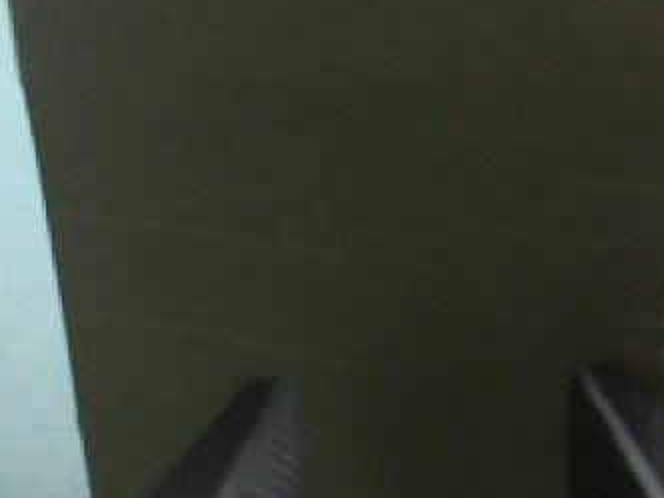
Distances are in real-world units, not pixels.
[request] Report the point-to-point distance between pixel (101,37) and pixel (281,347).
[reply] 4.8 cm
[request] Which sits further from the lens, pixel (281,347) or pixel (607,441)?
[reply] Pixel (281,347)
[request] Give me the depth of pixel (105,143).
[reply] 13.8 cm
